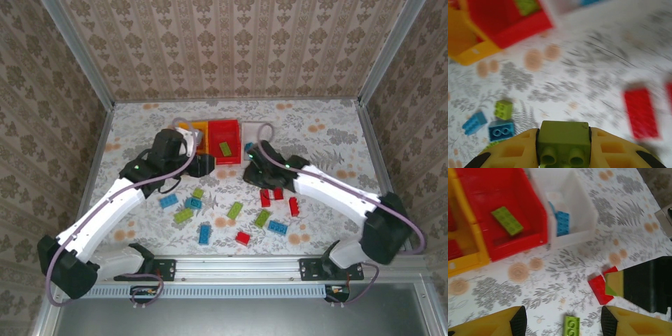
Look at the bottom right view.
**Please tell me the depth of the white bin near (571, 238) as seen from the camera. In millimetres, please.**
Around 349 mm.

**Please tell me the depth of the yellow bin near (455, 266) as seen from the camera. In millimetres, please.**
Around 248 mm.

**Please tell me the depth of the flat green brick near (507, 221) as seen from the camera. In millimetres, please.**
Around 326 mm.

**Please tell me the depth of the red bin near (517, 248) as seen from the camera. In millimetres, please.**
Around 300 mm.

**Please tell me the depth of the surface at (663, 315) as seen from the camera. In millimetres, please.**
Around 422 mm.

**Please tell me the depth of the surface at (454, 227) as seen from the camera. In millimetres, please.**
Around 288 mm.

